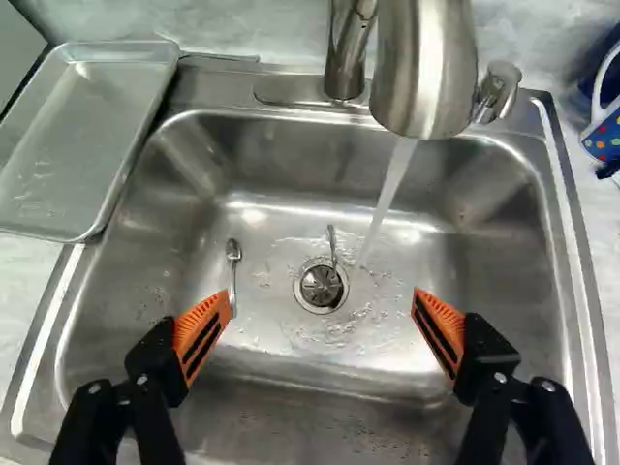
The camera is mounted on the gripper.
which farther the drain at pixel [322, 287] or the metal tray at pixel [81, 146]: The drain.
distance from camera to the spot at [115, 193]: 27.0 cm.
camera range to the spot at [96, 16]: 32.7 cm.
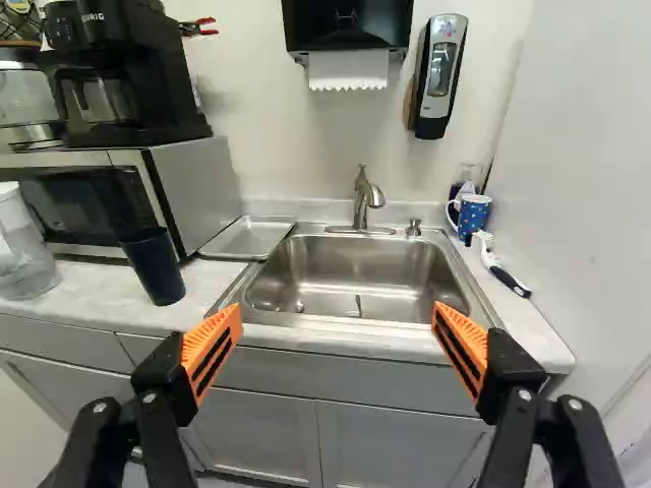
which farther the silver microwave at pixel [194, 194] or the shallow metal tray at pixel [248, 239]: The shallow metal tray.
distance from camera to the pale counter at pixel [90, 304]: 54.4 cm.
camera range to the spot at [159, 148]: 53.9 cm.
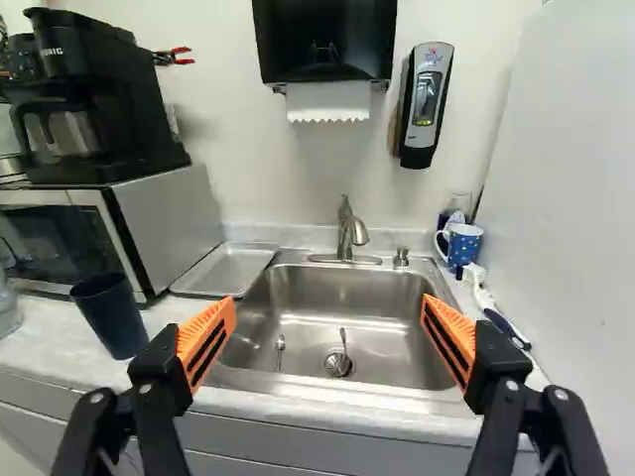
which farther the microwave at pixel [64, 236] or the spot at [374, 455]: The microwave at pixel [64, 236].
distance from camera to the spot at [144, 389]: 10.1 cm.
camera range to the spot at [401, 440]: 37.1 cm.
